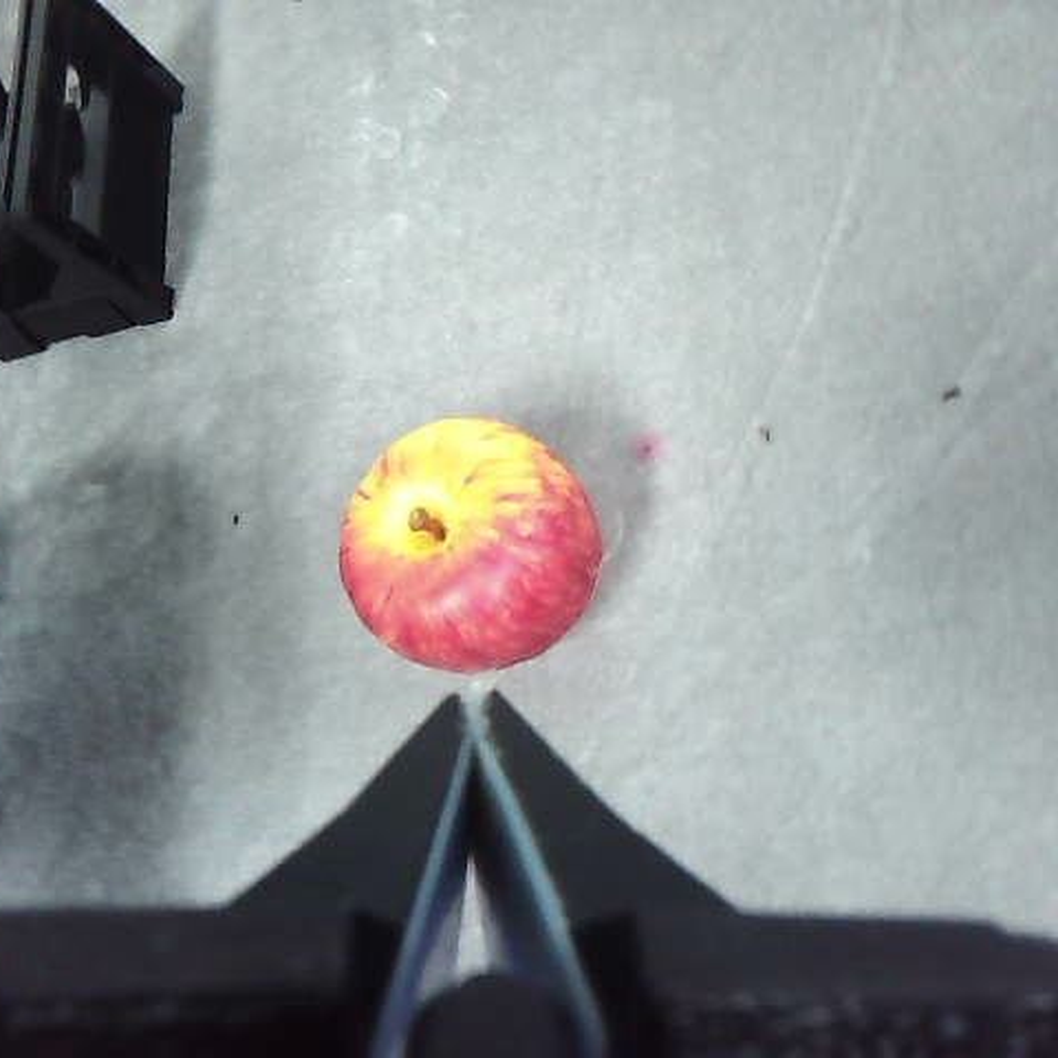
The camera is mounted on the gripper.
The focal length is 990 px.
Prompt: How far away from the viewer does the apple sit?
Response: 27.0 cm

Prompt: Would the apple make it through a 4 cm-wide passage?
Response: no

